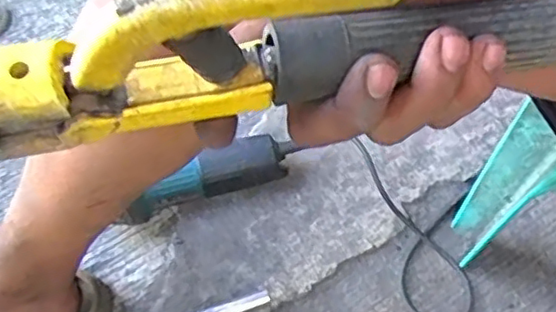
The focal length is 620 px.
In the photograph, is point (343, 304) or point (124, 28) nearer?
point (124, 28)

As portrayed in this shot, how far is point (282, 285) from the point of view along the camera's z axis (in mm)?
686

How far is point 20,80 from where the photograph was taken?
8.49 inches

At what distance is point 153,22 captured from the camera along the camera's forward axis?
0.184 meters

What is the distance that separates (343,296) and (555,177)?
279 mm

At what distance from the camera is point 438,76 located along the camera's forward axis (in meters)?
0.233

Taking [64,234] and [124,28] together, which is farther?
[64,234]

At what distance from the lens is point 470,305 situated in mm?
673

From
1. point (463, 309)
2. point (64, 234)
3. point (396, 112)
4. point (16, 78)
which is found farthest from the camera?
point (463, 309)

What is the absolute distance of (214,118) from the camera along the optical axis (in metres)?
0.254

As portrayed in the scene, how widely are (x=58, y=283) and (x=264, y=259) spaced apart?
0.220 meters

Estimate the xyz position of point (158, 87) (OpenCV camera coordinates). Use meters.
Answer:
(-0.046, -0.026, 0.240)

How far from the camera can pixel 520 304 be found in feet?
2.205

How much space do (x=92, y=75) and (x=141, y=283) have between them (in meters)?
0.530

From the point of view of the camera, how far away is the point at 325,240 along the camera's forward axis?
712 mm

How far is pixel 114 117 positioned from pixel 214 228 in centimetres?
49.8

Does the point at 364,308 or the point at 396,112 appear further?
the point at 364,308

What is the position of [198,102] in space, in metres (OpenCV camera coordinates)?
(-0.031, -0.021, 0.240)

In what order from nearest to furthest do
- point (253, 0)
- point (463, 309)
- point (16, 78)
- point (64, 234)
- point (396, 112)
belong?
point (253, 0)
point (16, 78)
point (396, 112)
point (64, 234)
point (463, 309)

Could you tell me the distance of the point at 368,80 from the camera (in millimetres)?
230

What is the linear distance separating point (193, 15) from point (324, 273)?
0.542 m

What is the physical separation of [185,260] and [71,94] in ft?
1.648

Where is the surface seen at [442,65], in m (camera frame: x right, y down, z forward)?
(0.061, -0.034, 0.232)
